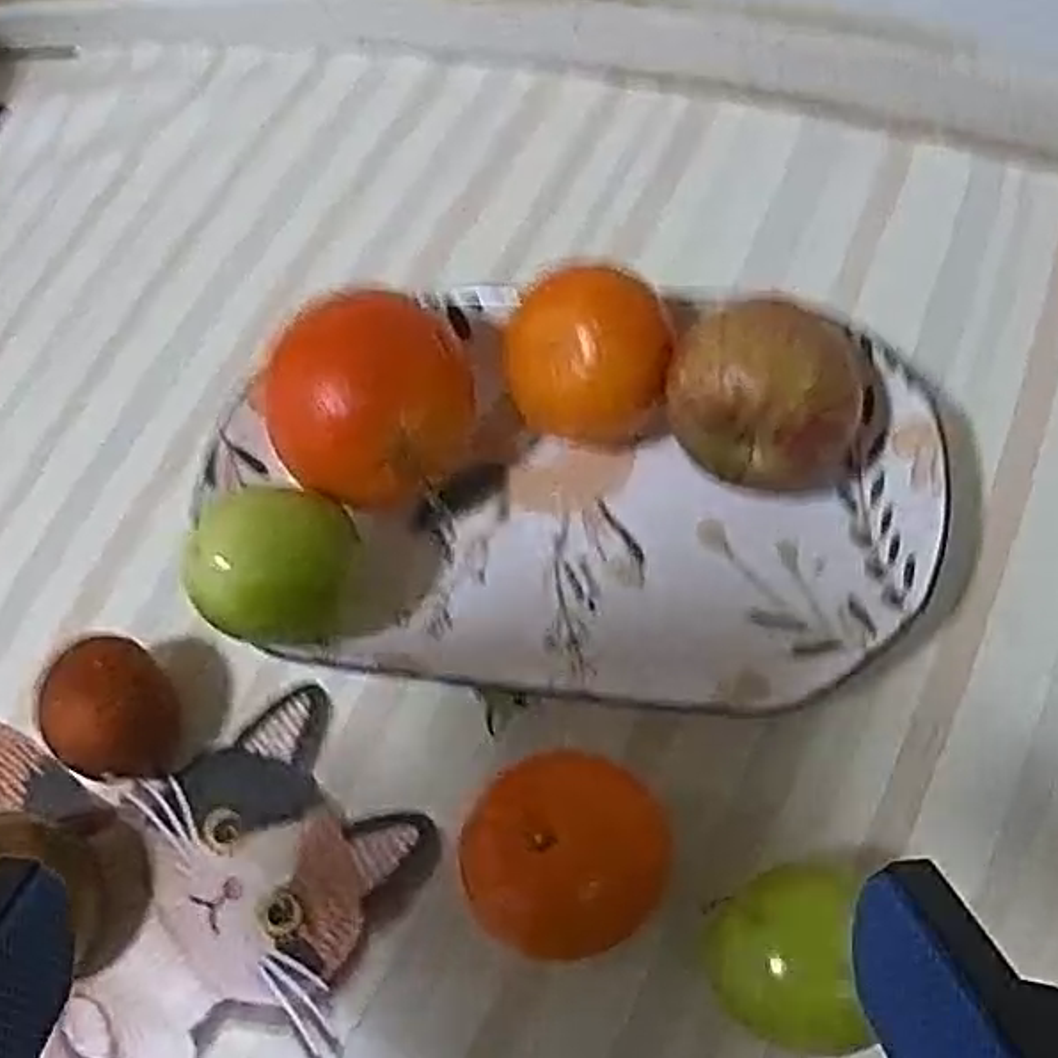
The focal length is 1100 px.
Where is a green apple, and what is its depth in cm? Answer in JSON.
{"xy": [268, 563], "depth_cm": 34.8}
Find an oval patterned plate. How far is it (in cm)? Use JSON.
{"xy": [753, 595], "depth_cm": 35.4}
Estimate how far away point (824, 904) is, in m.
0.272
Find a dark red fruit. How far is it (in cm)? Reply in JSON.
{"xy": [109, 705], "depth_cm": 36.5}
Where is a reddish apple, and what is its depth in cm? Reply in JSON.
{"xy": [765, 394], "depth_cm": 32.0}
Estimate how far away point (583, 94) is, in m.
0.489
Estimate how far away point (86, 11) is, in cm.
61.8
